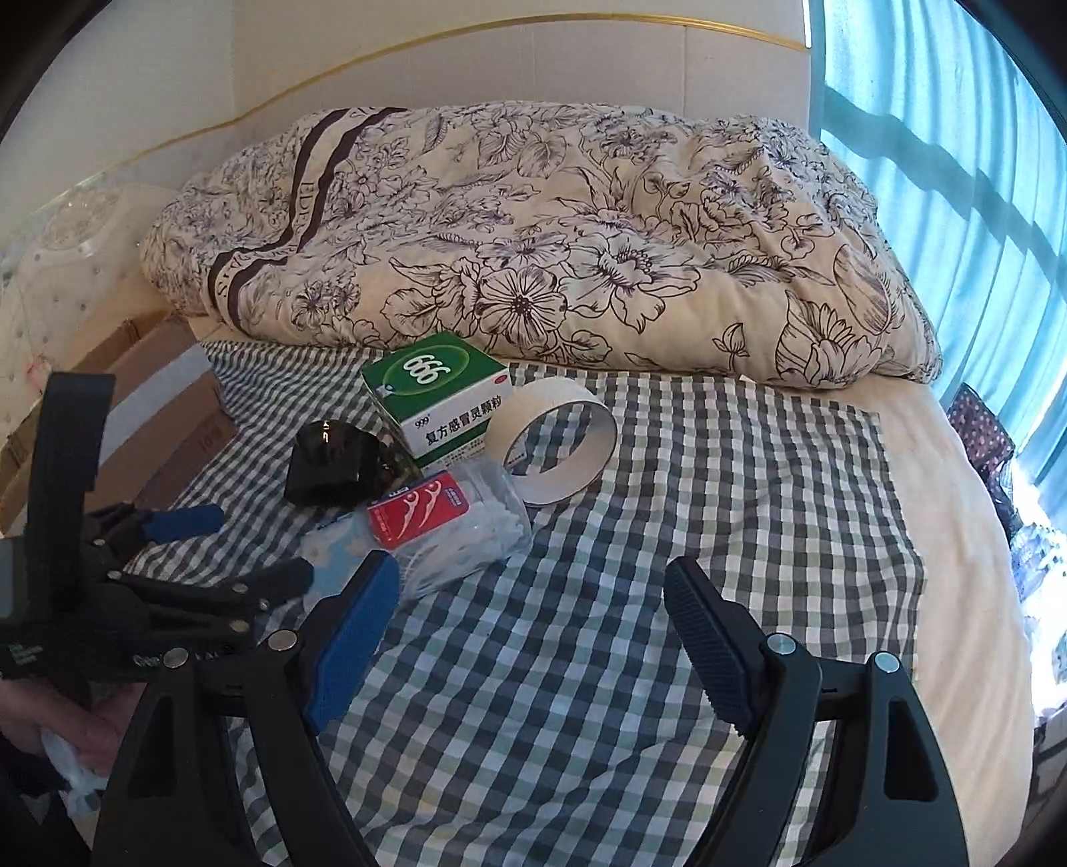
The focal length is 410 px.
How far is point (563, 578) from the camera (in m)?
0.23
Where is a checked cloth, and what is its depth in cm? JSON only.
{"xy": [531, 717], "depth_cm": 17.0}
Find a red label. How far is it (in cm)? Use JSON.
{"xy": [417, 510], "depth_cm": 20.3}
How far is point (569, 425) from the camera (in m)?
0.32
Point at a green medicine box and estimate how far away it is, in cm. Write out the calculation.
Pixel: (439, 389)
Endpoints: (389, 426), (506, 367)
Apparent size = sqrt((506 - 389)^2 + (426 - 367)^2) = 131 px
True size: about 7.8 cm
Distance = focal length * true size / apparent size = 410 * 7.8 / 131 = 24.4 cm
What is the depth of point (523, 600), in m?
0.22
